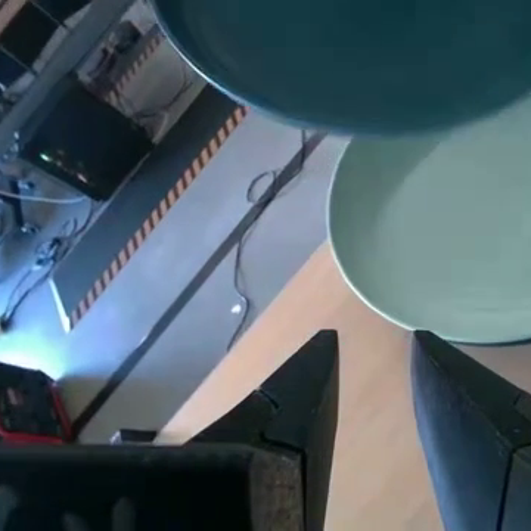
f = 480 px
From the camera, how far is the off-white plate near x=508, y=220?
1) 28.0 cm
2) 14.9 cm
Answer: 1
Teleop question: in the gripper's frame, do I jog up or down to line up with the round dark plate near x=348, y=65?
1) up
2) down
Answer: 1
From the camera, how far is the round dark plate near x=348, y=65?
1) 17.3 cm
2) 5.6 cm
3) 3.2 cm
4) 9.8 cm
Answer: 1
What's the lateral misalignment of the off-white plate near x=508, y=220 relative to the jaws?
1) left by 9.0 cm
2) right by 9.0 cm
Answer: 2
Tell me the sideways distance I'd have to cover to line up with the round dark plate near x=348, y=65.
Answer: left by 0.6 cm
